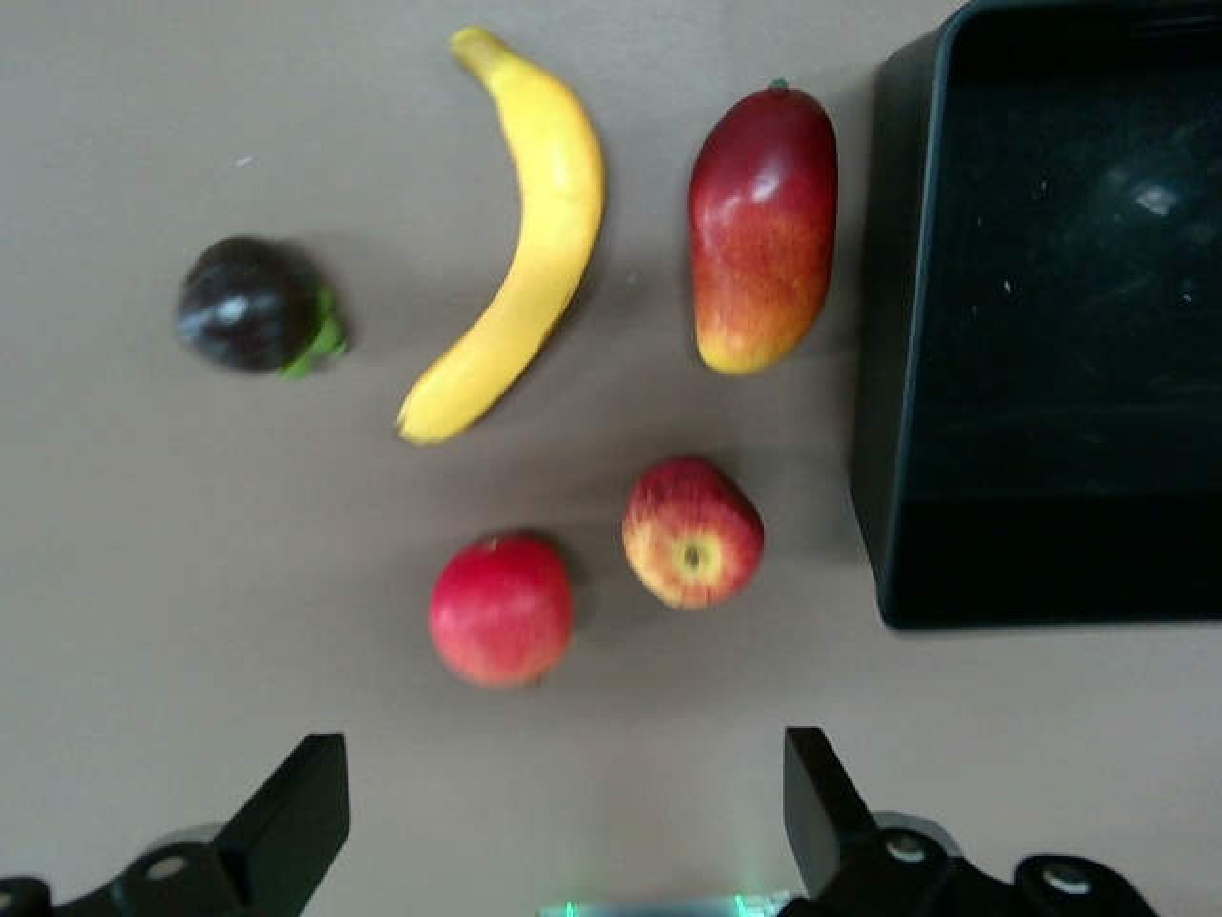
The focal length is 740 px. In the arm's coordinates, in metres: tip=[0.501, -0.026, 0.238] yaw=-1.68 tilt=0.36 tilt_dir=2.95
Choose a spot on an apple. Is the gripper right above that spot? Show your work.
Apple: pixel (694, 530)
Spot straight below the gripper: (609, 384)
Error right in the image ≈ 0.041 m
Error up in the image ≈ -0.054 m
Image right, in the arm's axes = (cos(yaw), sin(yaw)) = (cos(-1.68), sin(-1.68)) = (-0.109, -0.994)
Image up, in the arm's axes = (-sin(yaw), cos(yaw)) = (0.994, -0.109)
Move = error right * image right + error up * image up = 0.041 * (-0.109, -0.994) + (-0.054) * (0.994, -0.109) = (-0.058, -0.035) m
New position = tip + move = (0.501, -0.026) + (-0.058, -0.035) = (0.443, -0.061) m
Length of the move = sqrt((-0.058)^2 + (-0.035)^2) = 0.068 m
Lined up (within 0.02 m)? 0.068 >= 0.02, so no
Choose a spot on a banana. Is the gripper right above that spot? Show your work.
Banana: pixel (545, 123)
Spot straight below the gripper: (609, 384)
Error right in the image ≈ -0.023 m
Error up in the image ≈ 0.124 m
Image right, in the arm's axes = (cos(yaw), sin(yaw)) = (cos(-1.68), sin(-1.68)) = (-0.109, -0.994)
Image up, in the arm's axes = (-sin(yaw), cos(yaw)) = (0.994, -0.109)
Move = error right * image right + error up * image up = -0.023 * (-0.109, -0.994) + 0.124 * (0.994, -0.109) = (0.126, 0.009) m
New position = tip + move = (0.501, -0.026) + (0.126, 0.009) = (0.627, -0.017) m
Length of the move = sqrt(0.126^2 + 0.009^2) = 0.126 m
Lined up (within 0.02 m)? 0.126 >= 0.02, so no
